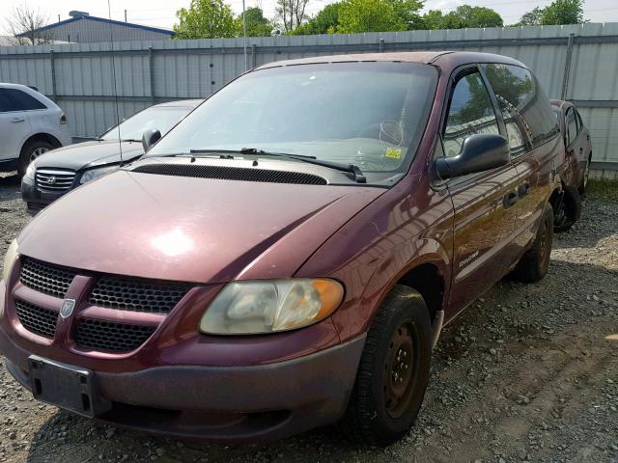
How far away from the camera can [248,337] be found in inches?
81.1

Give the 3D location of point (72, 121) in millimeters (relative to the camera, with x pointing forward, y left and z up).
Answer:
(15625, 6339, 2969)

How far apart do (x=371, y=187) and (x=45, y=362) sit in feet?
4.95

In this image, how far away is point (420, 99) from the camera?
10.1ft

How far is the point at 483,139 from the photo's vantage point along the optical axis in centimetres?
290

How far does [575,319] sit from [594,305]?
389mm

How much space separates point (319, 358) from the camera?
2096 millimetres

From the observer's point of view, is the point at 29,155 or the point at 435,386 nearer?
the point at 435,386

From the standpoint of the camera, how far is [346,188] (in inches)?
103

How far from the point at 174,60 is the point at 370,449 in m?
12.7

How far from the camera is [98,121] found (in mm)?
15156

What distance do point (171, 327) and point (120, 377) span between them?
28cm

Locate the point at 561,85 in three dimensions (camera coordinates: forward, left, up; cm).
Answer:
(1023, -444, 257)

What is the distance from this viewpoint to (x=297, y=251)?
2.17 meters

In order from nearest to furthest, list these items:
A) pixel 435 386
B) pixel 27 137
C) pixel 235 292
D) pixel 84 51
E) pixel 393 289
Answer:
pixel 235 292 < pixel 393 289 < pixel 435 386 < pixel 27 137 < pixel 84 51

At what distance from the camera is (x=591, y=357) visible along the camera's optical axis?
371cm

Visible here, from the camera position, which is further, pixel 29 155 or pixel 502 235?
pixel 29 155

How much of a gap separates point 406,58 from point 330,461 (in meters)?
2.24

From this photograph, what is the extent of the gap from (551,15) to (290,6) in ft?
111

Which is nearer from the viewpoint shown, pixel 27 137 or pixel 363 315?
pixel 363 315

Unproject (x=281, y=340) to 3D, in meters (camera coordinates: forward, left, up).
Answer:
(2.06, 0.10, -0.38)

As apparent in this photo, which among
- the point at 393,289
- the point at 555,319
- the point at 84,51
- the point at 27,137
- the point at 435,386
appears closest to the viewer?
the point at 393,289

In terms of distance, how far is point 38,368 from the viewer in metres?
2.24
